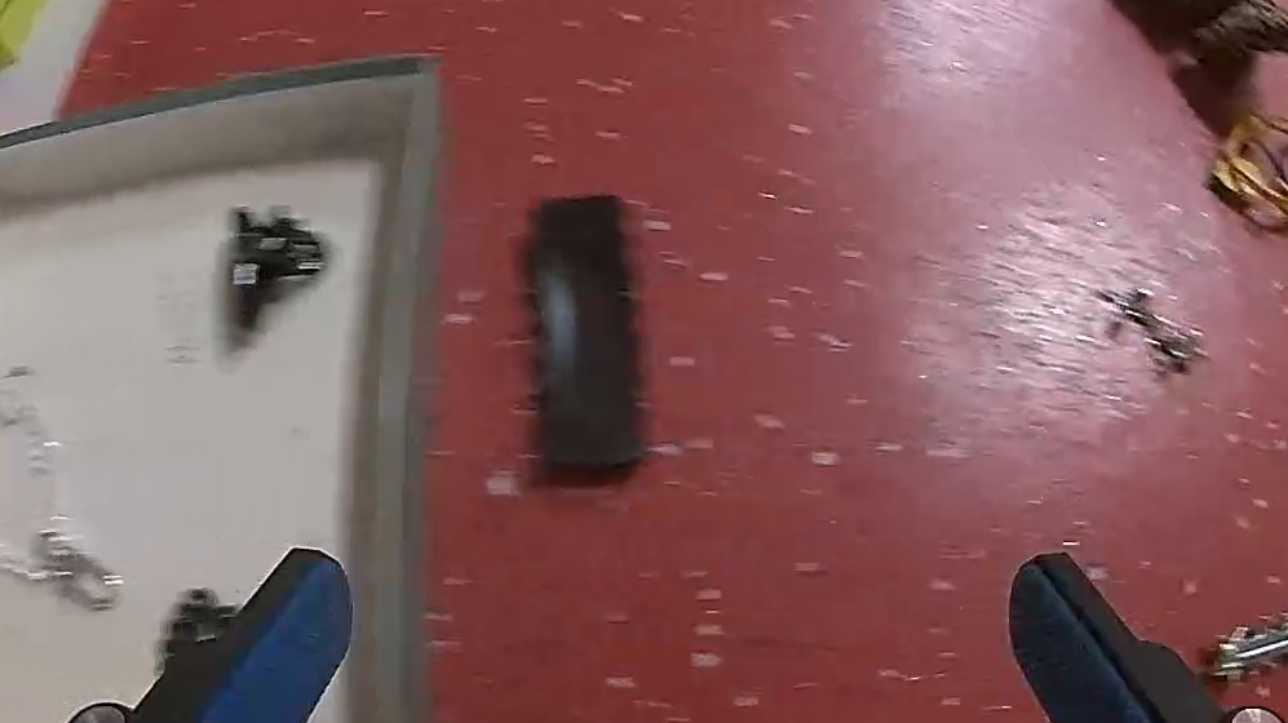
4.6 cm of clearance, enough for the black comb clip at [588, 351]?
yes

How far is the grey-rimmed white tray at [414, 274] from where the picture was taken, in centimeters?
Around 20.1 cm.

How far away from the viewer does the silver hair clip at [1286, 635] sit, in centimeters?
Somewhere near 17.2 cm.

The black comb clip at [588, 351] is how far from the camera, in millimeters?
214 mm.

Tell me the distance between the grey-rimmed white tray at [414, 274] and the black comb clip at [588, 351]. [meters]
About 0.051 m apart.

